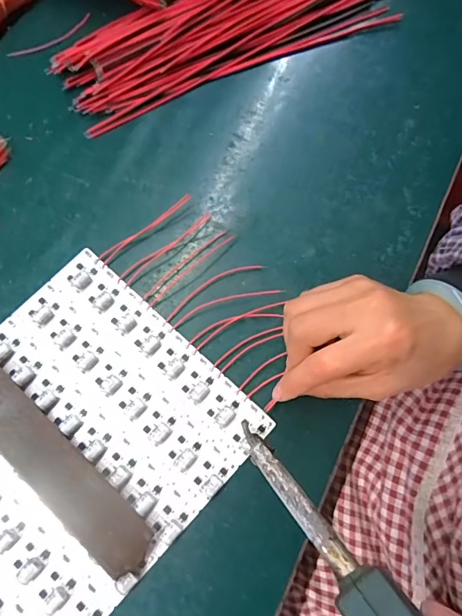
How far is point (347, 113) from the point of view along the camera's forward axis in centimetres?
38.9

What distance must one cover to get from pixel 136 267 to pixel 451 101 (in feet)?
1.064

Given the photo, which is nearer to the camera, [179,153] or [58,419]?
[58,419]

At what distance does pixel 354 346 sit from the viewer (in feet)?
0.813

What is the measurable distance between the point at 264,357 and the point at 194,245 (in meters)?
0.109

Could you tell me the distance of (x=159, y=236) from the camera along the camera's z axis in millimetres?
345

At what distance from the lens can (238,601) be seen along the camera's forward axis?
0.265 metres

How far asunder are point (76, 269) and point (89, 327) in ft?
0.163

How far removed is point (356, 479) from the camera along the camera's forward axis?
361 millimetres

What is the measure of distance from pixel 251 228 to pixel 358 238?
0.289 feet

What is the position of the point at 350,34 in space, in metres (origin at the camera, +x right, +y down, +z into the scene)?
(0.112, -0.260, 0.418)

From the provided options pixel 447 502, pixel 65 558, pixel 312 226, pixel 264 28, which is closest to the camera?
pixel 65 558

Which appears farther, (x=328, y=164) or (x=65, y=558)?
(x=328, y=164)

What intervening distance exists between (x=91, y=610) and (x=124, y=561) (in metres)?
0.047

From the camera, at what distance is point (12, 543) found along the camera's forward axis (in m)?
0.261

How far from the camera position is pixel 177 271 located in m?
0.336

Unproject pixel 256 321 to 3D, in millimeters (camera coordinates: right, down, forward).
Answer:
(19, 11, 321)

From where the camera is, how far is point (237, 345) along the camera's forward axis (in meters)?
0.317

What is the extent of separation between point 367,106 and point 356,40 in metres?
0.076

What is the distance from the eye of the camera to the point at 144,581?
261 mm

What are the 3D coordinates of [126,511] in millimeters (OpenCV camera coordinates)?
(-68, 133, 261)

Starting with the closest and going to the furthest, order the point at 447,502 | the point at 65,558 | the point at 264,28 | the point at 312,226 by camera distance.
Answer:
1. the point at 65,558
2. the point at 447,502
3. the point at 312,226
4. the point at 264,28

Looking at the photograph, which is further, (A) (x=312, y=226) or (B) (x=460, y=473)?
(A) (x=312, y=226)
